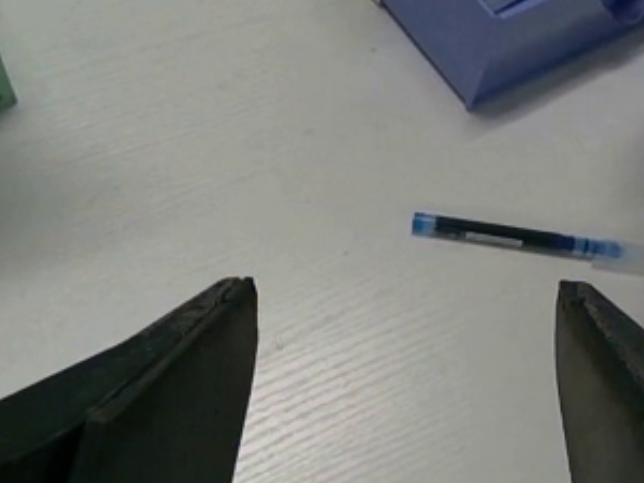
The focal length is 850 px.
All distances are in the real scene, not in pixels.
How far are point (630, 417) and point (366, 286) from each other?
332 mm

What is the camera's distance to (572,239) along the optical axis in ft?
1.434

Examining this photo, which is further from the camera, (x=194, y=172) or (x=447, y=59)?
(x=447, y=59)

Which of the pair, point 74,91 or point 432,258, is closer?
point 432,258

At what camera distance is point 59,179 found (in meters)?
0.433

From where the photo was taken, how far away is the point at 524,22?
1.402 ft

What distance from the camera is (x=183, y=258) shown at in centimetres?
41.7

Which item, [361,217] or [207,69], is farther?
[207,69]

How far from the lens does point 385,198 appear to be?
44.2cm

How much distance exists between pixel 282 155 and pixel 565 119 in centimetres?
16.7

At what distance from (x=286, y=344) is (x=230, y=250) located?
56 mm

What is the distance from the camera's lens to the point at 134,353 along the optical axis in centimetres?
11.0

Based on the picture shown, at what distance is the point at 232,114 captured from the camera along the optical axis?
0.460 metres

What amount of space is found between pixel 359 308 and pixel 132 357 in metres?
0.306

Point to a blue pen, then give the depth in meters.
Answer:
[524, 241], 0.435 meters

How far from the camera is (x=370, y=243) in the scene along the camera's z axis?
43.0 centimetres

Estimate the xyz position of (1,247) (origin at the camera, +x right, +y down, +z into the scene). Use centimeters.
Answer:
(-14.7, 0.2, 41.3)

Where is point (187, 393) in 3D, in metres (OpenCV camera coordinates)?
(-0.017, 0.020, 0.113)
